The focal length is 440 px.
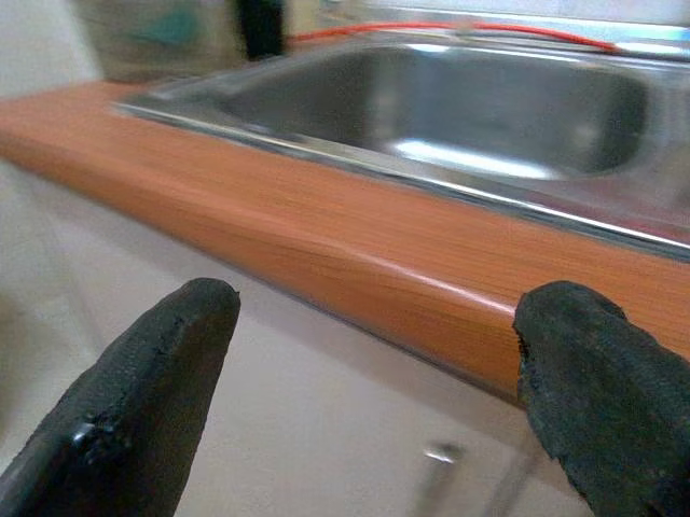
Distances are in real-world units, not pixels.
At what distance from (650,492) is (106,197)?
296mm

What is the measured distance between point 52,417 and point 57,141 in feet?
0.978

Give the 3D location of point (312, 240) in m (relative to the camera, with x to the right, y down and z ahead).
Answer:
(-0.014, -0.005, 0.180)

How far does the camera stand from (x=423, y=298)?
0.156 m

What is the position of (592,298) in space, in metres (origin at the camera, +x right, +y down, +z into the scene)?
(0.048, 0.009, 0.084)

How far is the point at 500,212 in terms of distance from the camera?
18.7 centimetres

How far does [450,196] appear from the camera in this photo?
0.201 meters

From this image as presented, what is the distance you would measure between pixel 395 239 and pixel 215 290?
9.4cm

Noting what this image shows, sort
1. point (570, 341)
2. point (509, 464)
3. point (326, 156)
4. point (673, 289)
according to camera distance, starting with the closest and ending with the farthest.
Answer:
point (570, 341) < point (673, 289) < point (509, 464) < point (326, 156)

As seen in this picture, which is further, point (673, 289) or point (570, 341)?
point (673, 289)

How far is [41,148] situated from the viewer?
0.295 metres

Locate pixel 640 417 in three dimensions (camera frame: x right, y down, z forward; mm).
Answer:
(43, 24, 64)

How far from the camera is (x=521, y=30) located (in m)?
0.568

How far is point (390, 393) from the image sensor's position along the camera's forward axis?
7.91 inches

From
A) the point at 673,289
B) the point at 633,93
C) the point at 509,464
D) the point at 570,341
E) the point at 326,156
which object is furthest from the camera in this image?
the point at 633,93

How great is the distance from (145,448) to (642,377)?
0.239 feet

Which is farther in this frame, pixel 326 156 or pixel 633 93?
pixel 633 93

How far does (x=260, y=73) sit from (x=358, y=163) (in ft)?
0.834

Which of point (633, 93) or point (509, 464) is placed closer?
point (509, 464)

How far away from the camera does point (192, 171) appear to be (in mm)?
239

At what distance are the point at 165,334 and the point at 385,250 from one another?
108mm

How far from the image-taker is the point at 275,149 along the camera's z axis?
252 millimetres

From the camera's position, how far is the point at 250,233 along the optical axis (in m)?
0.199
